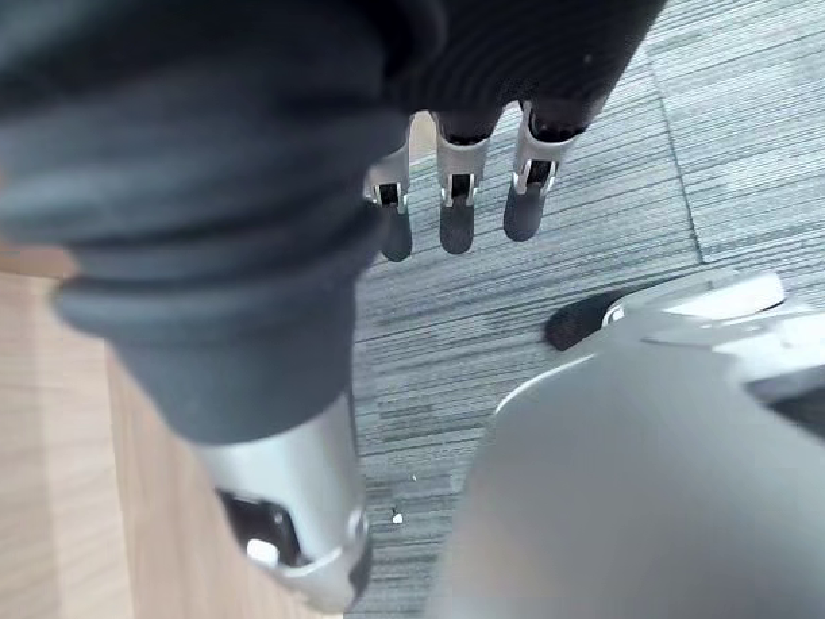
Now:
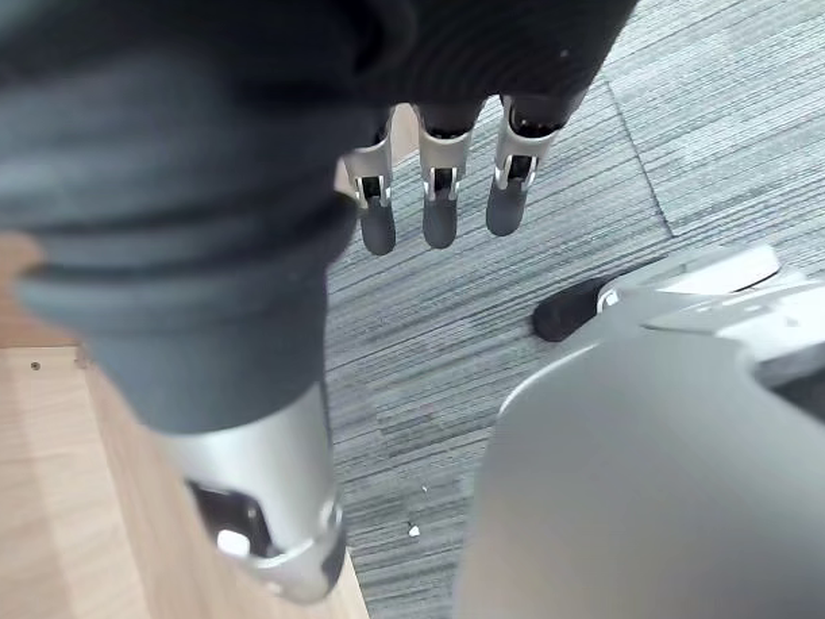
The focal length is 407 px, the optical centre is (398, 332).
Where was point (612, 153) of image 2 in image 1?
[654, 170]
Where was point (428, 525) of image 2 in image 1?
[413, 514]
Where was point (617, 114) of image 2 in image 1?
[666, 131]
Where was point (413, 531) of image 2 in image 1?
[397, 518]
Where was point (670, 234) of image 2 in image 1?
[700, 260]
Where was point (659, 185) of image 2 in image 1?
[697, 209]
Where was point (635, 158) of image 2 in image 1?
[677, 179]
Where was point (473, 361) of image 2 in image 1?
[481, 359]
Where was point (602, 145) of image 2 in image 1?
[646, 160]
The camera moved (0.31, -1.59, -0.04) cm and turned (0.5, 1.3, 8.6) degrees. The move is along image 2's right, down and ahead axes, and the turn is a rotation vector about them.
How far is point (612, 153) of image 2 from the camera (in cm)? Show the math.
Match in image 1: (654, 170)
Lens distortion: small
Corrected for the turn = (654, 170) rotated by (-0.5, -1.3, -8.6) degrees = (614, 141)
Shift in y = 141 - 153 = -12 px
Pixels from centre = 141 - 332 = -191 px
Depth = (focal length × move down - pixels from centre × move ahead) / shift = (407 × (-1.59) - (-191) × (-0.04)) / (-12) = (-647.13 - 7.64) / (-12) = -654.77 / (-12) = 54.6 cm
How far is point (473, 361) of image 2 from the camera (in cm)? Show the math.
Match in image 1: (481, 359)
Lens distortion: small
Corrected for the turn = (481, 359) rotated by (-0.5, -1.3, -8.6) degrees = (475, 350)
Shift in y = 350 - 361 = -11 px
Pixels from centre = 350 - 332 = 18 px
Depth = (focal length × move down - pixels from centre × move ahead) / shift = (407 × (-1.59) - 18 × (-0.04)) / (-11) = (-647.13 - (-0.72)) / (-11) = -646.41 / (-11) = 58.8 cm
